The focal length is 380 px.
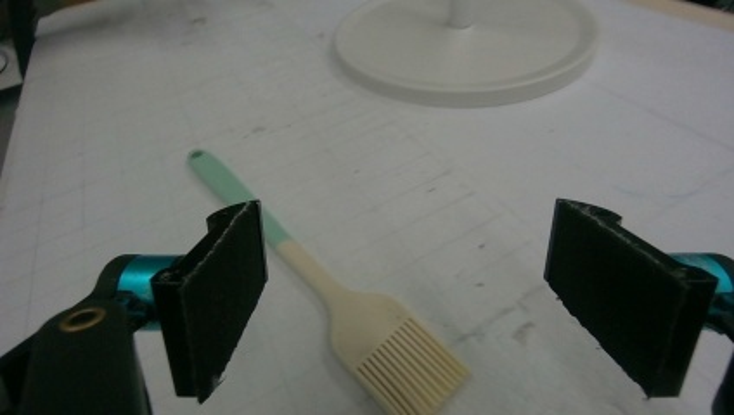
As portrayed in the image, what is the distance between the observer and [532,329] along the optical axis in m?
0.144

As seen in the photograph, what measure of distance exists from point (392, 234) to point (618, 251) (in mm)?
114

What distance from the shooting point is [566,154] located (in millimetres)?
207

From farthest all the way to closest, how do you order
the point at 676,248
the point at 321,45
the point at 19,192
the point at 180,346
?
the point at 321,45
the point at 19,192
the point at 676,248
the point at 180,346

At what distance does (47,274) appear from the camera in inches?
7.33

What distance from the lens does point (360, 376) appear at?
0.448 feet

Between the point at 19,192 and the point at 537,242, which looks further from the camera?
the point at 19,192

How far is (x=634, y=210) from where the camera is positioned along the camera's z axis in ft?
0.581

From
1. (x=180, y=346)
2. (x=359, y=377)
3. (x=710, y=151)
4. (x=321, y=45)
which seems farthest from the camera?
(x=321, y=45)

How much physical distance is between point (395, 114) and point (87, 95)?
10.39 inches

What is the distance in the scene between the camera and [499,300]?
0.153m

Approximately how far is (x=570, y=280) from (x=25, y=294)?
231 mm

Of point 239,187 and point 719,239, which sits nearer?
point 719,239

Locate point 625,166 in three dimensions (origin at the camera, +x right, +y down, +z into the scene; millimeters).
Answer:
(137, -21, 197)

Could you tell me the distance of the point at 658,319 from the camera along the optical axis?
6.6 cm

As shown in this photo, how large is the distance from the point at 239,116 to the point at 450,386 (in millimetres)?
221

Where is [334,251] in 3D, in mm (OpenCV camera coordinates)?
(-15, 21, 178)

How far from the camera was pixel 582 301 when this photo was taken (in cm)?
8.6

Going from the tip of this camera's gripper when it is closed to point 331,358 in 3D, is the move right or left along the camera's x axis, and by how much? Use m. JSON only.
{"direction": "left", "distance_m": 0.022}

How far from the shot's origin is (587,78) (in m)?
0.257

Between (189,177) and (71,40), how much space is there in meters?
0.323

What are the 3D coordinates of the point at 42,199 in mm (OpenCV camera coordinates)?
(-196, -4, 226)

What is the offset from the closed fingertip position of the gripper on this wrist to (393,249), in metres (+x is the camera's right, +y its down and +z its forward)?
(0.004, 0.013, 0.063)

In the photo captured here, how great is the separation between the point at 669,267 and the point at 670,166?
6.65 inches

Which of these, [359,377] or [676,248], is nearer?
[359,377]

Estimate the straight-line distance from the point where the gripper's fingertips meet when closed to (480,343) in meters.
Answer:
0.064

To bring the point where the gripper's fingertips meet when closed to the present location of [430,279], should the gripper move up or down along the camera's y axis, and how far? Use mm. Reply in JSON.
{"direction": "down", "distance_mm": 25}
